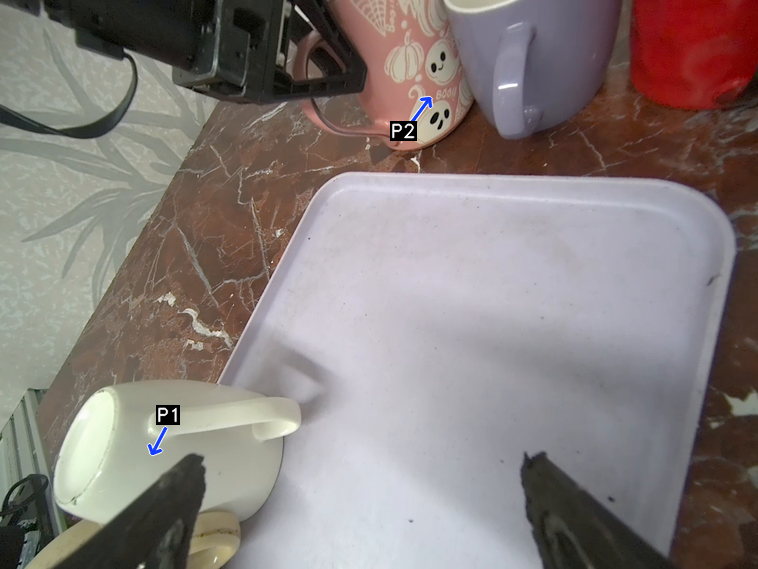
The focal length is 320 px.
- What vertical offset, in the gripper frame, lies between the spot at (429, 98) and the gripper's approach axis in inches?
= 3.8 up
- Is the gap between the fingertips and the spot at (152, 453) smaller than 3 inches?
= No.
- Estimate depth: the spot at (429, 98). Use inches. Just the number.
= 9.1
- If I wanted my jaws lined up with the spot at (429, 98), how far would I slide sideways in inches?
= 2.1 right
